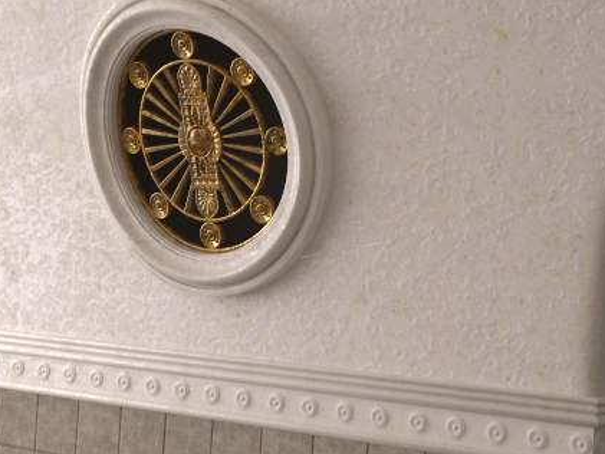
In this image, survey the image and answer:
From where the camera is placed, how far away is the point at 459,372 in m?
4.53

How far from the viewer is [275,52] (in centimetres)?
468

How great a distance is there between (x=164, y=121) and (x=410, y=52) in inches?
47.1

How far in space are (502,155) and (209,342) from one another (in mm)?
1557

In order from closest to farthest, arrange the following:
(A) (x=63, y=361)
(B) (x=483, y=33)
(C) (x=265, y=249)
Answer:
(B) (x=483, y=33) → (C) (x=265, y=249) → (A) (x=63, y=361)

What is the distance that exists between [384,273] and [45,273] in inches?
70.3

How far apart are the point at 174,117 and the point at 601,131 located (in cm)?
181

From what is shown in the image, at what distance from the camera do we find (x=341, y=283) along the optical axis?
190 inches

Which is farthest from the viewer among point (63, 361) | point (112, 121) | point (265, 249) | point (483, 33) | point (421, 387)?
point (63, 361)

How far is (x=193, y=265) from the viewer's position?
16.9 feet

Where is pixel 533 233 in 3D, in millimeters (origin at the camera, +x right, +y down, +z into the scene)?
(793, 22, 4319)

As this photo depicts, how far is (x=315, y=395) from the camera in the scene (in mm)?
4891

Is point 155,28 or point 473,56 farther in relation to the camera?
point 155,28

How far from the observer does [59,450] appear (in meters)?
5.68

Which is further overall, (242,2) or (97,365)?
(97,365)

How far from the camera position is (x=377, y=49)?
450cm

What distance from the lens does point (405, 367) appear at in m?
4.66

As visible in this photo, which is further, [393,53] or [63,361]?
[63,361]

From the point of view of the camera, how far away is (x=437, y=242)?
4552 millimetres

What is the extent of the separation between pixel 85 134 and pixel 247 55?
0.94 meters

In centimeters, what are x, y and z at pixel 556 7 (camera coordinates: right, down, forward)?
(81, -70, 404)

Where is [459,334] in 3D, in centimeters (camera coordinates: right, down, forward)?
(56, 38, 453)

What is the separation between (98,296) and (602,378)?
231cm
